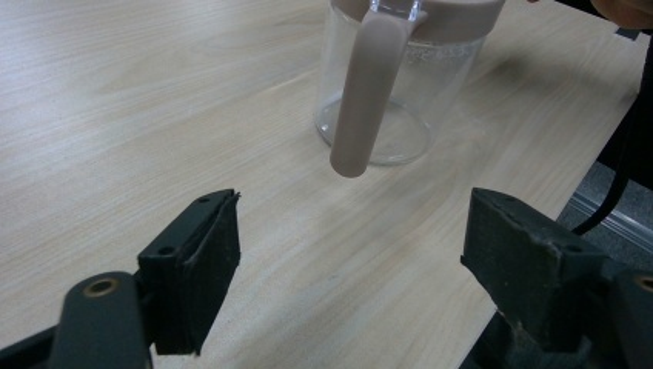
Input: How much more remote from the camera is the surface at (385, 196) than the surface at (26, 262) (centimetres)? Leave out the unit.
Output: 4.8
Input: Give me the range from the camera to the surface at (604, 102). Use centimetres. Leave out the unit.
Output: 28.2
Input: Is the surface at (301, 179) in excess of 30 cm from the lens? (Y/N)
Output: N
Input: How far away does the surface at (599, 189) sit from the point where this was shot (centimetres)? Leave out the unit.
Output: 101.6
